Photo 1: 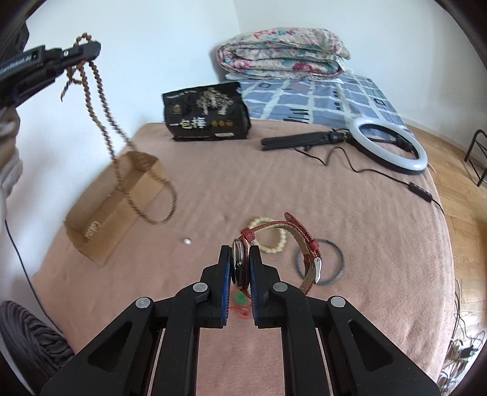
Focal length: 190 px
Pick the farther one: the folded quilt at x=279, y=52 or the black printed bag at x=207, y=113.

the folded quilt

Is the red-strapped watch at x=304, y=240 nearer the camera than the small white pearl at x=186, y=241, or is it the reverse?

the red-strapped watch

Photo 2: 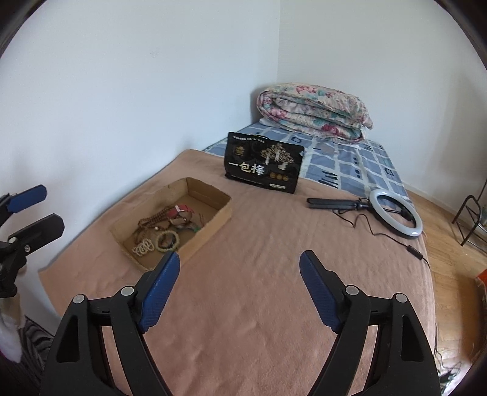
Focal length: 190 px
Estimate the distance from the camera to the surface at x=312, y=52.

1.055 m

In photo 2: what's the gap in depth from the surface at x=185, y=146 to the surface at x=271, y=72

0.467 m

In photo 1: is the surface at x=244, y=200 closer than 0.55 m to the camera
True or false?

true

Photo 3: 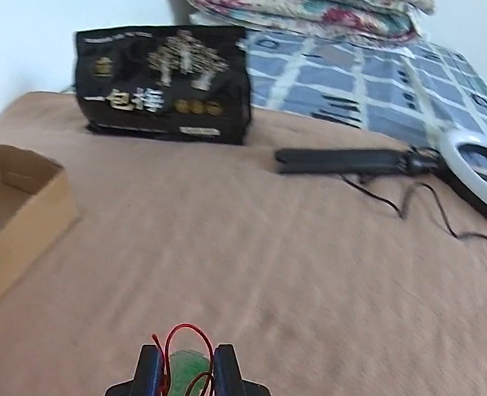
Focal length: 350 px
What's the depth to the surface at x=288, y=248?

0.316 m

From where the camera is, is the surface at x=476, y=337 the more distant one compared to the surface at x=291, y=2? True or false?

false

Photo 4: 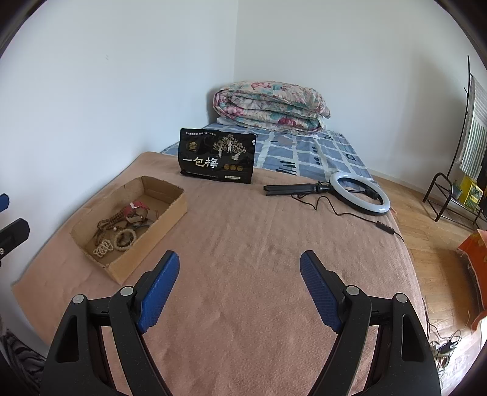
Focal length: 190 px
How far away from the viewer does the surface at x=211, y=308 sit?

0.267 m

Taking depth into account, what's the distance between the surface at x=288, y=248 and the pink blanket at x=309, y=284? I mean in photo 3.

0.042 m

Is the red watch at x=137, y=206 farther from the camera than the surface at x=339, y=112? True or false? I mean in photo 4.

false

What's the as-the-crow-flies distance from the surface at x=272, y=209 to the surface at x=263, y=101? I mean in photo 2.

0.846 m

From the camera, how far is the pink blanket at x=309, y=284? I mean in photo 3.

0.287 m

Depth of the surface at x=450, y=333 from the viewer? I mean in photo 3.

0.251 m

